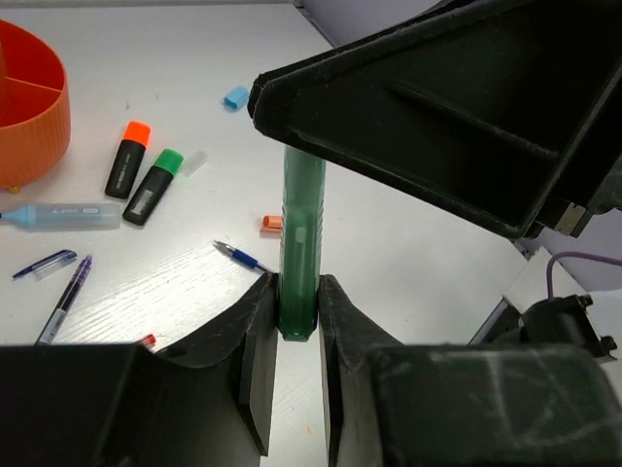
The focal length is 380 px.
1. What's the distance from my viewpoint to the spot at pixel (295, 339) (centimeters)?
Looking through the camera, the spot at pixel (295, 339) is about 13 cm away.
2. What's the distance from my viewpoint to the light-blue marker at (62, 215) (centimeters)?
Looking through the camera, the light-blue marker at (62, 215) is about 36 cm away.
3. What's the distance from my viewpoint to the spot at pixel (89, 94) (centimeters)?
Looking through the camera, the spot at pixel (89, 94) is about 46 cm away.
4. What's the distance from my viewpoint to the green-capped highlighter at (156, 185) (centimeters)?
Looking through the camera, the green-capped highlighter at (156, 185) is about 42 cm away.
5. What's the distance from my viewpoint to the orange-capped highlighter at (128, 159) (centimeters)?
Looking through the camera, the orange-capped highlighter at (128, 159) is about 42 cm away.
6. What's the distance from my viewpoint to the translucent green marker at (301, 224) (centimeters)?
Looking through the camera, the translucent green marker at (301, 224) is about 12 cm away.
